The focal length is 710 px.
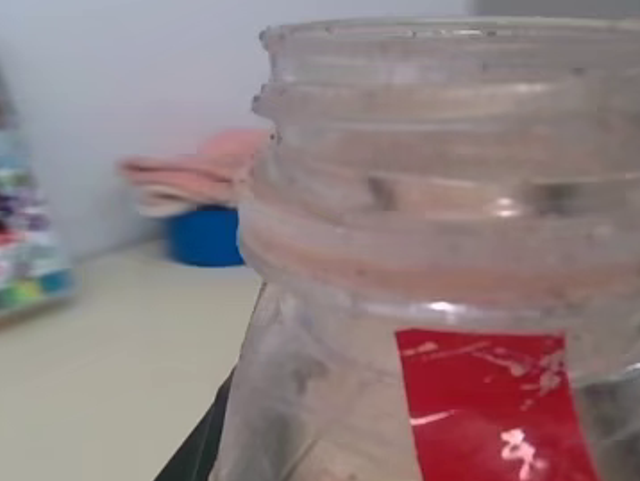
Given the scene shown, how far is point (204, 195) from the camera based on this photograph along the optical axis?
55.9 centimetres

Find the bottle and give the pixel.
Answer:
[494,458]

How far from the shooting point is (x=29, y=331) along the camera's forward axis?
0.482m

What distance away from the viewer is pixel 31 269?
1.634 ft

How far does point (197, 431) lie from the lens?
0.073 metres

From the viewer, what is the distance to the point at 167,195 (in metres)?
0.561

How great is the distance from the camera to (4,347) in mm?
461
